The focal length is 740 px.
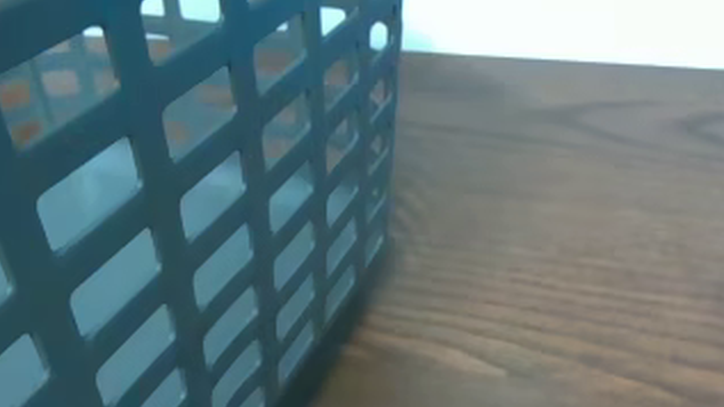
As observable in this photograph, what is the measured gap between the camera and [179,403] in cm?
19.7

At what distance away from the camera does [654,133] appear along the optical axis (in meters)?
0.484

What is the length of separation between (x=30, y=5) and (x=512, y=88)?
0.465 metres

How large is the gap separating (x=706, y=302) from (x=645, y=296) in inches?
1.14

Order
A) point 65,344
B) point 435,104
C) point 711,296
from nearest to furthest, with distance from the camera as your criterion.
point 65,344 → point 711,296 → point 435,104

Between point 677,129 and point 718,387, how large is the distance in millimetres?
233

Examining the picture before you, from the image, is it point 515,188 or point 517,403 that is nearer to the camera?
point 517,403

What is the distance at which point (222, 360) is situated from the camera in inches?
8.45

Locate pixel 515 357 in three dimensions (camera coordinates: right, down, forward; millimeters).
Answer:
(69, 69, 324)

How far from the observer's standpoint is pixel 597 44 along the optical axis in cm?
58.0

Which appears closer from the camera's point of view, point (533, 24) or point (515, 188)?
point (515, 188)

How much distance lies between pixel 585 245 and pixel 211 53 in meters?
0.271

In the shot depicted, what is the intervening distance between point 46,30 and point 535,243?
307mm

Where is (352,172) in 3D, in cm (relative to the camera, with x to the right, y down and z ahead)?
(-0.3, -1.1, 27.6)

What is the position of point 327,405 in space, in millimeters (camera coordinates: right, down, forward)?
(-14, 86, 310)

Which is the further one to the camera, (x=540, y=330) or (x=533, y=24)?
(x=533, y=24)

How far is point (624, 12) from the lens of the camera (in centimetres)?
56.1

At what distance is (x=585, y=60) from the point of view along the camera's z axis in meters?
0.585

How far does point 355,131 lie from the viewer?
26.8 centimetres

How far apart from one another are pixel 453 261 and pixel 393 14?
0.155m

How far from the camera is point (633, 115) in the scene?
50.7 centimetres

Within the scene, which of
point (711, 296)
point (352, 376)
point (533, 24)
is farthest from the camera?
point (533, 24)

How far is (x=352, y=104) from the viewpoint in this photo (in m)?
0.257
